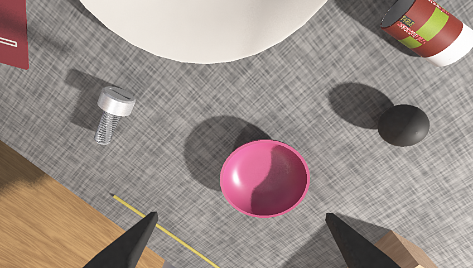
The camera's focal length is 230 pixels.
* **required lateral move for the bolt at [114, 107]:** left
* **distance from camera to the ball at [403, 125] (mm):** 197
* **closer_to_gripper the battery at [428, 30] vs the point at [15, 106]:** battery at [428, 30]
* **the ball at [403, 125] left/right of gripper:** right
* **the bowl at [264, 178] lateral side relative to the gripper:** right
